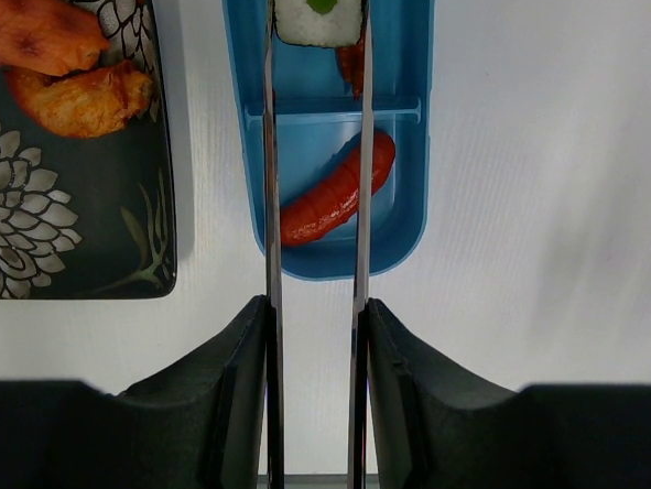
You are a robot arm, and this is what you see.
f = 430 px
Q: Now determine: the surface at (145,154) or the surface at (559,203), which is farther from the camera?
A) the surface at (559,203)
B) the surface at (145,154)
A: A) the surface at (559,203)
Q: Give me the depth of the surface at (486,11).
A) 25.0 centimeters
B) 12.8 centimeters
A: A) 25.0 centimeters
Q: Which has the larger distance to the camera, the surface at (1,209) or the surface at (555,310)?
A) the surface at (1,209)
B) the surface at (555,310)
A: B) the surface at (555,310)
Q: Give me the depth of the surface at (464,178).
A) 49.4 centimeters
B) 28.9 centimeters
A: B) 28.9 centimeters
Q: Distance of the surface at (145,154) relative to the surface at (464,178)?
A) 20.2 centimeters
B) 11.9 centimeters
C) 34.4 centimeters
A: A) 20.2 centimeters
